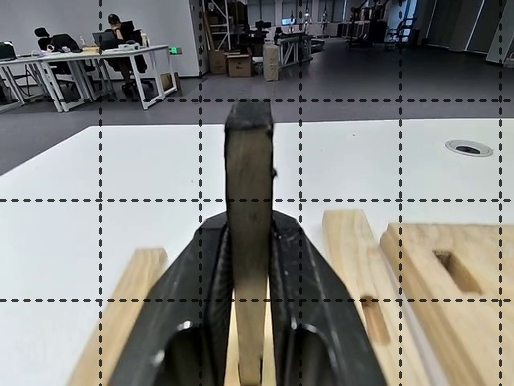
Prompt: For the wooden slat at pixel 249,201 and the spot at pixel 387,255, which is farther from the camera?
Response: spot at pixel 387,255

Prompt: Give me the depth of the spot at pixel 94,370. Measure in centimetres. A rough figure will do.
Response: 14

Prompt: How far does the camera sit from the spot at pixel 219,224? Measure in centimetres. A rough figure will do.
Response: 8

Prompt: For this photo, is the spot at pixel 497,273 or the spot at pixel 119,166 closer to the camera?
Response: spot at pixel 497,273

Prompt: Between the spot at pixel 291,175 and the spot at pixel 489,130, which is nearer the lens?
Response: spot at pixel 291,175

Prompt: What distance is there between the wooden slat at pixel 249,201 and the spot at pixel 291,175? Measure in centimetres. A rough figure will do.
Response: 26

